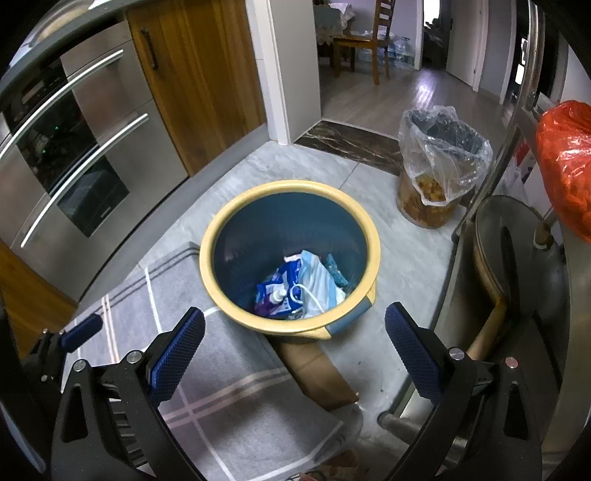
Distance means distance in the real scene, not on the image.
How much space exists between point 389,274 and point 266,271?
314 millimetres

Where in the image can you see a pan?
(517, 259)

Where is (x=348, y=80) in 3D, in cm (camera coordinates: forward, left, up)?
(151.2, -44.0, 137.4)

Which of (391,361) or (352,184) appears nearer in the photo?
(391,361)

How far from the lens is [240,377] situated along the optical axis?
0.816 ft

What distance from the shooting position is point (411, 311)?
492mm

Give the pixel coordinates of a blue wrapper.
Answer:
(275, 285)

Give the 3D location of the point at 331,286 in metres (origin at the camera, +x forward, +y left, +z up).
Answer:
(0.420, -0.068, -0.079)

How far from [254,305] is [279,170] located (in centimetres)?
54.6

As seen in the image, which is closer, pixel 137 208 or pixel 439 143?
pixel 439 143

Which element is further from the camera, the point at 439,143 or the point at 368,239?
the point at 439,143

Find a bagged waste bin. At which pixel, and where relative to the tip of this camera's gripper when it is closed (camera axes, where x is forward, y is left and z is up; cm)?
(439,166), offset (28.5, -32.1, 21.0)

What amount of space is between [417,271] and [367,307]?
0.374m

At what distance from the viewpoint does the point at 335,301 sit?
0.389m

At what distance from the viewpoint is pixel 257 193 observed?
0.381m

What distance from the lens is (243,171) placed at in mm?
858

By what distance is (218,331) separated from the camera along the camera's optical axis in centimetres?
28.7

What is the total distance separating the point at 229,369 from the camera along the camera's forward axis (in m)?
0.256

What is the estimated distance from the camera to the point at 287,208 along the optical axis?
0.415m

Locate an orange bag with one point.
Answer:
[565, 162]

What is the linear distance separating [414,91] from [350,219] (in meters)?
1.854
